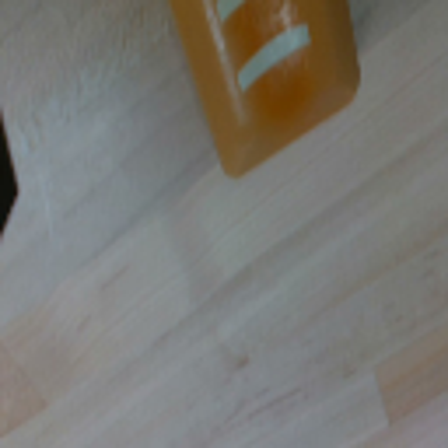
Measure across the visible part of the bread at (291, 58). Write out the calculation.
Actual size ≈ 4.6 cm
Edges: (198, 90), (351, 39)
Size in the image = sqrt((351 - 198)^2 + (90 - 39)^2) = 161 px
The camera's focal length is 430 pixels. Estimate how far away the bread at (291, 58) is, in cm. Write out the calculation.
Distance = focal length * actual size / size in the image = 430 * 4.6 / 161 = 12.3 cm
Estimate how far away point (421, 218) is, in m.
0.174
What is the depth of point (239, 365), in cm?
19.5
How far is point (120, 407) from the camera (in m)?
0.197
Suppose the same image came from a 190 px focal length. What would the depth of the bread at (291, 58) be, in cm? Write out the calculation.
Distance = focal length * actual size / size in the image = 190 * 4.6 / 161 = 5.4 cm
